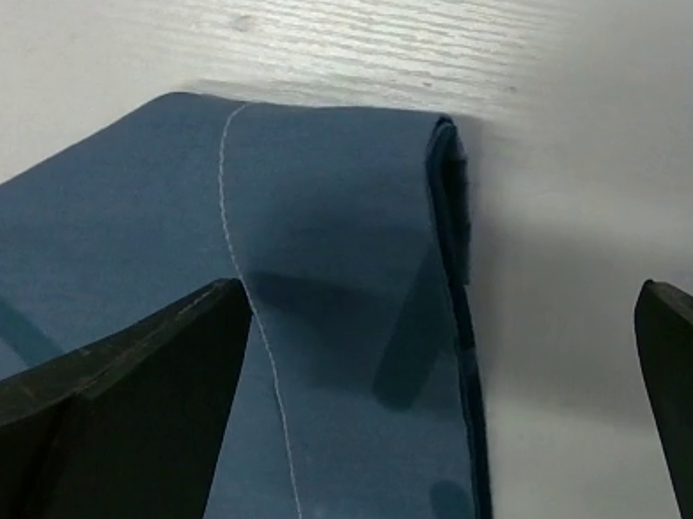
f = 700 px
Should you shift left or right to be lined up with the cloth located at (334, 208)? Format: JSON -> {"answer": "left"}
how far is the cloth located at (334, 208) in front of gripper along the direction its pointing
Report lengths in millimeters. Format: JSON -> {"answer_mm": 21}
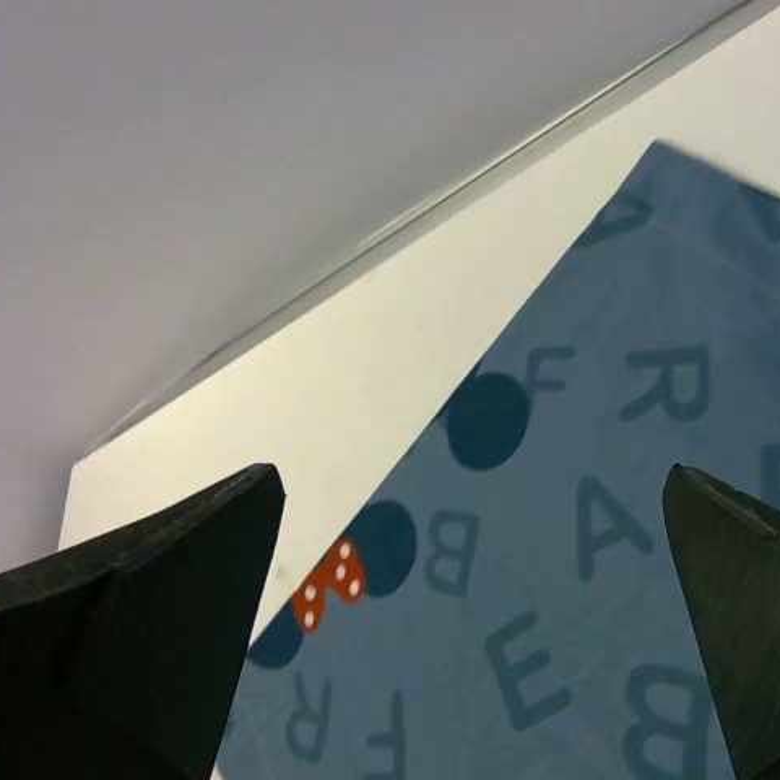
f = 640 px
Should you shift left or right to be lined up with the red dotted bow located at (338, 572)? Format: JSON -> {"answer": "left"}
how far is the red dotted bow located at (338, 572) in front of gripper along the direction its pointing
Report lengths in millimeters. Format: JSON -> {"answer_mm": 136}
